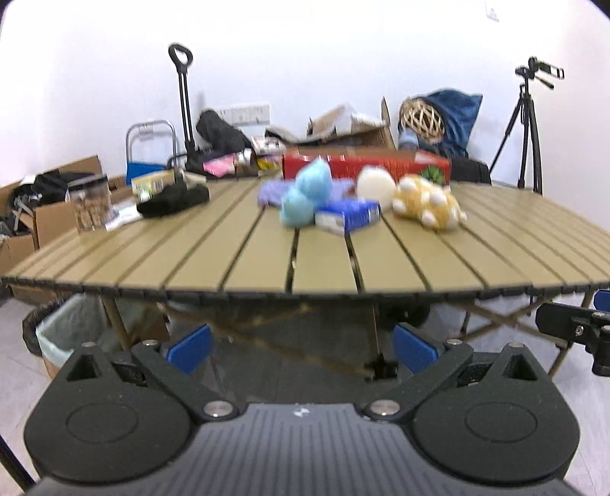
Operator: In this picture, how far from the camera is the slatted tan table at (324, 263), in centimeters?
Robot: 27.7 centimeters
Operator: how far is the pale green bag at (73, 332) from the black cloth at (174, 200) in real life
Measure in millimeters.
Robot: 395 millimeters
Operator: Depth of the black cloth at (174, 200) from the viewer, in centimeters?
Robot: 44.7 centimeters
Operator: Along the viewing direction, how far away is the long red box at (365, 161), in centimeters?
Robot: 50.5 centimeters
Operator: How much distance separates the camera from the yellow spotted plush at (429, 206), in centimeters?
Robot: 34.2 centimeters
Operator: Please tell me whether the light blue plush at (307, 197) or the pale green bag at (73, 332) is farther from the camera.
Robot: the pale green bag
